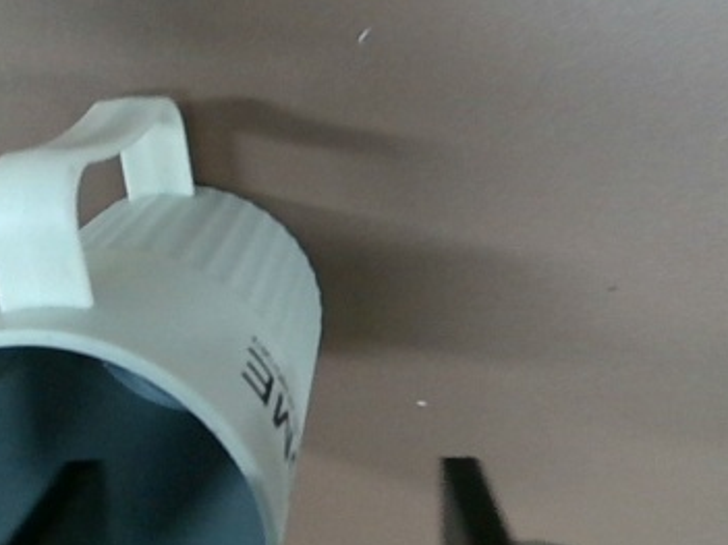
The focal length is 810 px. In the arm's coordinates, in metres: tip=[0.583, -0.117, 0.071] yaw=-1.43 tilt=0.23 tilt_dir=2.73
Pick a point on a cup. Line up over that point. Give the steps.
Cup: at (127, 361)
Where the gripper would land: (273, 487)
Gap right in the picture ≈ -0.021 m
Gap up in the picture ≈ 0.040 m
Picture right, in the arm's axes = (cos(yaw), sin(yaw)) = (cos(-1.43), sin(-1.43)) = (0.140, -0.990)
Picture up, in the arm's axes = (-sin(yaw), cos(yaw)) = (0.990, 0.140)
Move = gap right · picture right + gap up · picture up = -0.021 · (0.140, -0.990) + 0.040 · (0.990, 0.140) = (0.037, 0.026) m
Target = tip + move = (0.583, -0.117) + (0.037, 0.026) = (0.620, -0.091) m
Length of the move = √(0.037² + 0.026²) = 0.045 m
Already lined up (within 0.02 m)? 0.045 ≥ 0.02, so no
